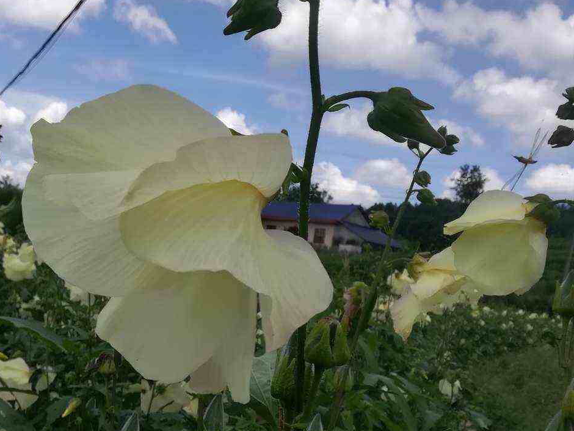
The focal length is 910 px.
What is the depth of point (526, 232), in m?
0.54
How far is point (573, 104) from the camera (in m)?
0.69
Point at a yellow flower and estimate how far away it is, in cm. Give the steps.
Location: (171, 235)
Opposite edges: (69, 111), (271, 349)
Size in pixels = √((271 − 69)² + (349 − 111)²) = 312 px
Actual size ≈ 13.7 cm
Depth = focal length × actual size / size in pixels = 910 × 13.7 / 312 = 40.0 cm
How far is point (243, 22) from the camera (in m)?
0.45
